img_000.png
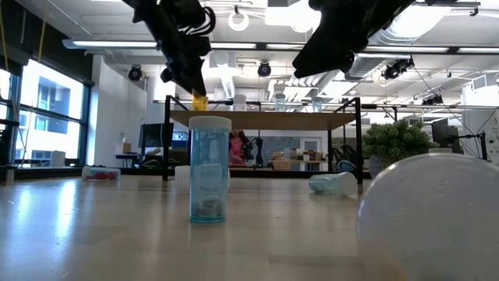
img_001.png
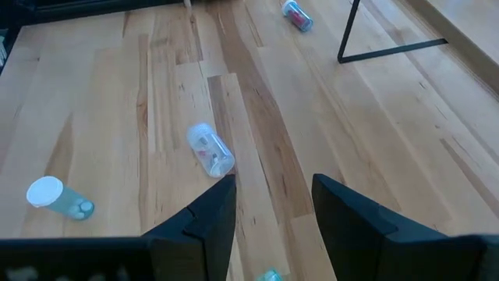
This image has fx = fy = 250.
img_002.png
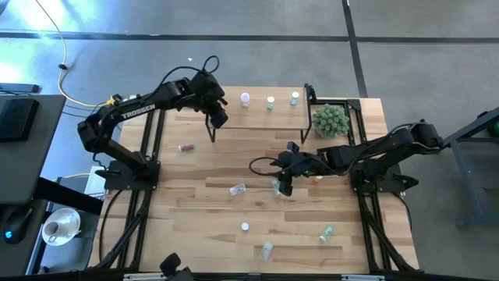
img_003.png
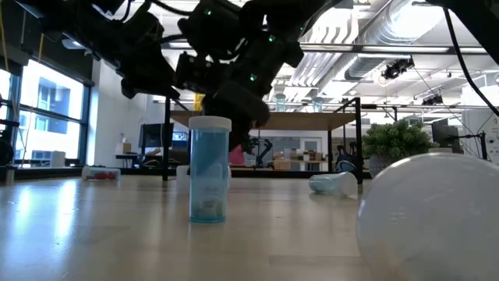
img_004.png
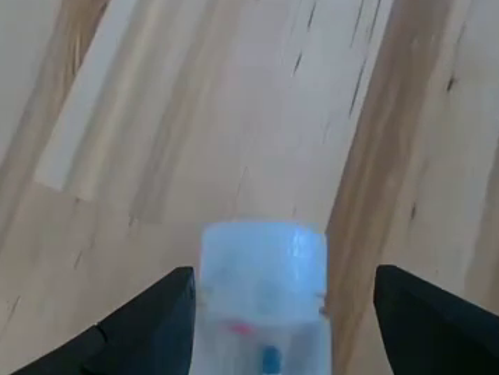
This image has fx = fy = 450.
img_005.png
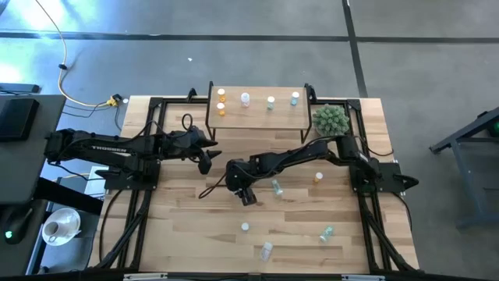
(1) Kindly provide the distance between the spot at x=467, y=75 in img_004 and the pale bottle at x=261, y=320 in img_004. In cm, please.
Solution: 10
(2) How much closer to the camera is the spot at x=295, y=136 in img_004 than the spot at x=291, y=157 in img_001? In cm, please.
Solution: 16
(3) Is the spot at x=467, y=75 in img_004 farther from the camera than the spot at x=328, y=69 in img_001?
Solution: No
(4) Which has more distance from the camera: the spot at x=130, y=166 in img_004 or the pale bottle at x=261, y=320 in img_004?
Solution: spot at x=130, y=166 in img_004
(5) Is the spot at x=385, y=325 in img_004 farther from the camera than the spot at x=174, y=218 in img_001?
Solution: Yes
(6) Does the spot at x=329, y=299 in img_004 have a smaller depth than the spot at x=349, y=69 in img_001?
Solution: Yes
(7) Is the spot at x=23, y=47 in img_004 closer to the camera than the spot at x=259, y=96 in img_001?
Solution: Yes
